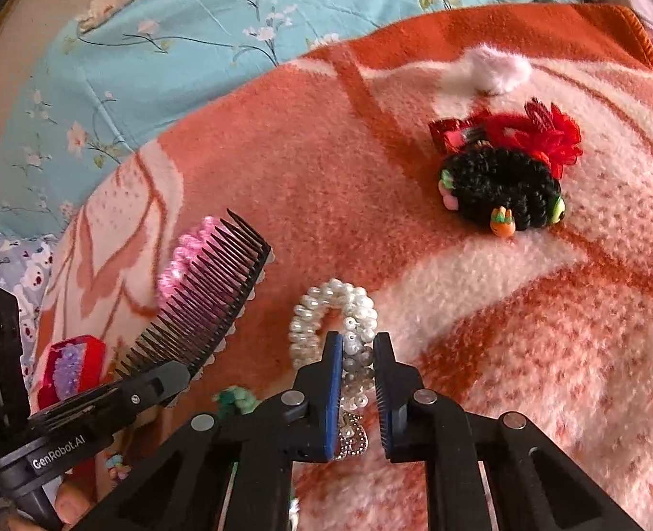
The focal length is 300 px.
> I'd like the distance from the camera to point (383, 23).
30.1 centimeters
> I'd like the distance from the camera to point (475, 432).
6.5 centimeters
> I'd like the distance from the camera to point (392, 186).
18.2 centimeters
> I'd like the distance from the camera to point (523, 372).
9.7 centimeters
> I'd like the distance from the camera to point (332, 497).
10.5 centimeters
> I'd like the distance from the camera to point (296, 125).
28.5 centimeters
